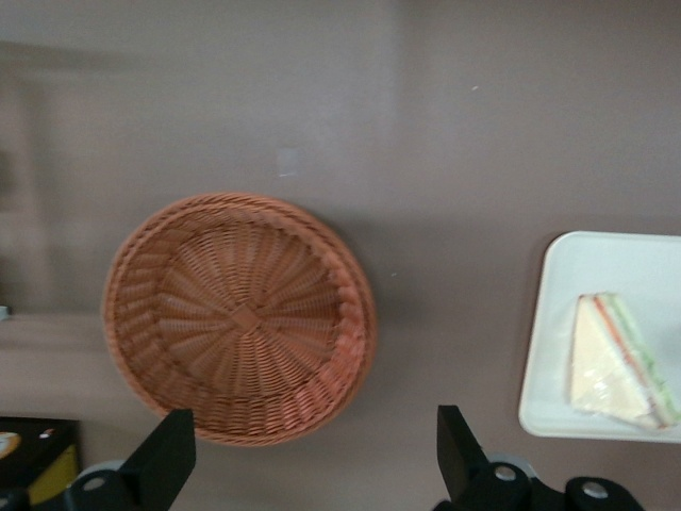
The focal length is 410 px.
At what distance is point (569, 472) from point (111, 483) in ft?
2.055

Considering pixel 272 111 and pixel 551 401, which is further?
pixel 551 401

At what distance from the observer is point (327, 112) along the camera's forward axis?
453 millimetres

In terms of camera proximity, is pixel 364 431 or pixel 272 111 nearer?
pixel 272 111

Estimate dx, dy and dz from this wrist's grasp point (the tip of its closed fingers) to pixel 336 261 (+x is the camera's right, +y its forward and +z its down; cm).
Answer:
(0.5, 27.0, -5.3)

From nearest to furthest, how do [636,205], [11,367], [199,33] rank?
1. [199,33]
2. [636,205]
3. [11,367]

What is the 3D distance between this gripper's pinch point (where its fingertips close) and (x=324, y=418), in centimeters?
33.3

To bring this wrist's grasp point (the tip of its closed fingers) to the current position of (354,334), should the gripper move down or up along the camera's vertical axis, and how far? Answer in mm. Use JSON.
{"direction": "down", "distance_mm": 29}

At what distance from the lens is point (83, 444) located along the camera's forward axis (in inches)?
21.69

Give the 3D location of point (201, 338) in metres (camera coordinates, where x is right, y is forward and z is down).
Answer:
(-0.173, 0.500, 0.093)

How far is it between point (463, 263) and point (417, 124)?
0.169 m

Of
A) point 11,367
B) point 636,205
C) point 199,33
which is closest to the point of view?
point 199,33

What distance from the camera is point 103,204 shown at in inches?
18.82

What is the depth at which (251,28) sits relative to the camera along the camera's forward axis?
43.5 centimetres

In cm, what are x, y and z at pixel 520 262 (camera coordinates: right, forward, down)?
(21.0, 48.9, 0.1)

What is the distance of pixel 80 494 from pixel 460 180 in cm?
44.4

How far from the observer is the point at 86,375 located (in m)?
0.527

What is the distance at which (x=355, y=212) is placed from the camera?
1.565 feet

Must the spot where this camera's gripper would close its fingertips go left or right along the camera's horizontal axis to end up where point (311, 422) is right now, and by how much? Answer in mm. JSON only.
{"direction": "left", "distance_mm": 25}

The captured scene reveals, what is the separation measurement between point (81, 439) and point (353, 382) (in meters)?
0.388

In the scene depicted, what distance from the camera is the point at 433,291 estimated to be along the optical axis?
1.632 ft

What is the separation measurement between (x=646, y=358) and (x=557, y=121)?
0.920 ft

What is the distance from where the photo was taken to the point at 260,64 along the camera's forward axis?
1.452 ft

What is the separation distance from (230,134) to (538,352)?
453 mm

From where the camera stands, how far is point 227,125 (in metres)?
0.456

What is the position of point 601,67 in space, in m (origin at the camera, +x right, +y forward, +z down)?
(0.277, 0.440, -0.208)

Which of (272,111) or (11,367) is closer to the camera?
(272,111)
